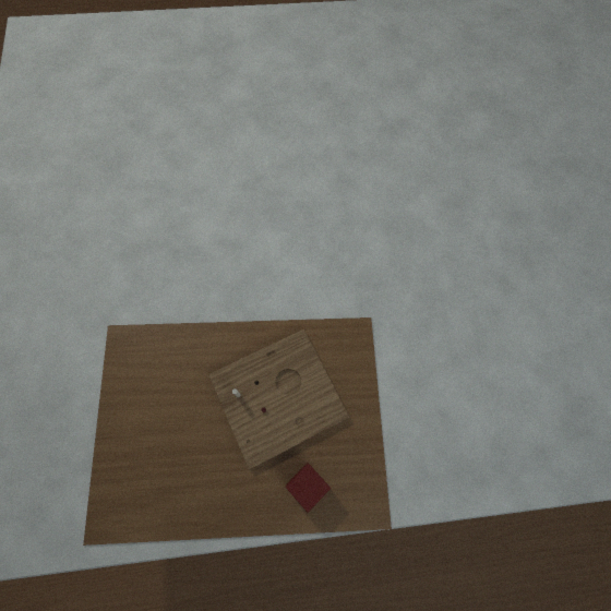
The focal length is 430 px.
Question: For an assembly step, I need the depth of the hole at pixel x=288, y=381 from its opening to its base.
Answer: roughly 0.006m

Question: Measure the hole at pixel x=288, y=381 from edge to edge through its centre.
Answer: roughly 0.035m

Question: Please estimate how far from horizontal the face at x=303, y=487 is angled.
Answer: roughly 0°

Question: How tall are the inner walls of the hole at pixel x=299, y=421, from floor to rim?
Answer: roughly 0.003m

